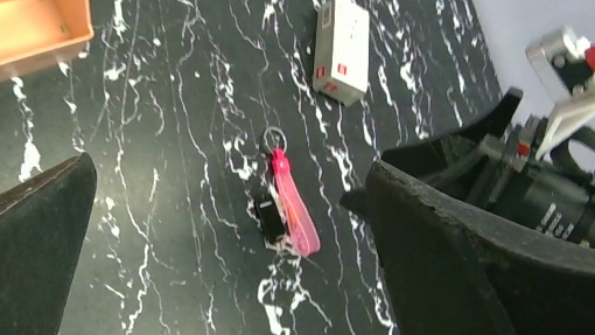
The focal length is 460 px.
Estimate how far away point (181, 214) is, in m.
0.391
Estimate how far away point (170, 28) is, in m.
0.439
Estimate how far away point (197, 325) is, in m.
0.371
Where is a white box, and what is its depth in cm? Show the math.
Pixel: (341, 48)
Edges: (315, 48), (367, 52)
Span in the image = √((367 - 315)² + (52 - 48)²) = 52 px
Physical span ≈ 6.0 cm
Depth = focal length · physical span / span in the image = 460 · 6.0 / 52 = 53.1 cm
